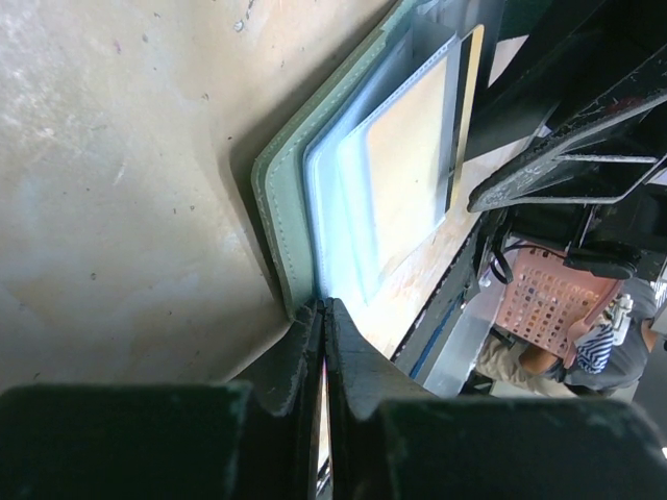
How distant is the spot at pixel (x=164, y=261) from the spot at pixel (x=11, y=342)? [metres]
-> 0.029 metres
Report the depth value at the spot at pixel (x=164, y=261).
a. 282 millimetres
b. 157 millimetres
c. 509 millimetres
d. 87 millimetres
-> d.
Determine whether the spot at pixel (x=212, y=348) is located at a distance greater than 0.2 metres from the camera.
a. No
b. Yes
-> a.
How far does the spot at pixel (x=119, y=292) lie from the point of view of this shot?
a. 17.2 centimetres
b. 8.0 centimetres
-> b.
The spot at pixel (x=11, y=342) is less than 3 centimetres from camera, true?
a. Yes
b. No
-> b.
